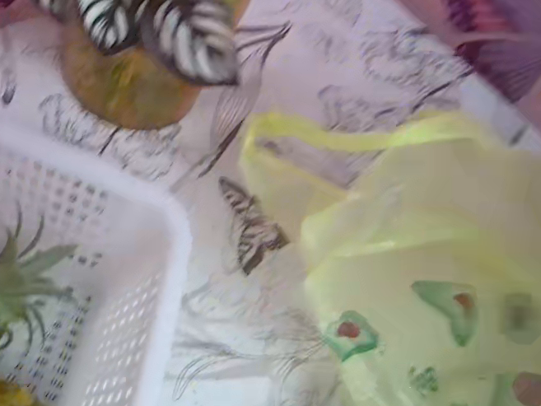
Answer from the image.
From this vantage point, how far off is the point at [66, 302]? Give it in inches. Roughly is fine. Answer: 17
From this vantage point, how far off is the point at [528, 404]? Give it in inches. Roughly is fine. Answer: 19
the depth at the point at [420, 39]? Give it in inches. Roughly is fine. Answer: 30
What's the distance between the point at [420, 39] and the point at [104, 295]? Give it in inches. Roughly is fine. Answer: 20
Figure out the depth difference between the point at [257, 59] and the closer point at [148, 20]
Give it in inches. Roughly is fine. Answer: 12
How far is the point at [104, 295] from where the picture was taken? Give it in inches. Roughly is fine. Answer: 17
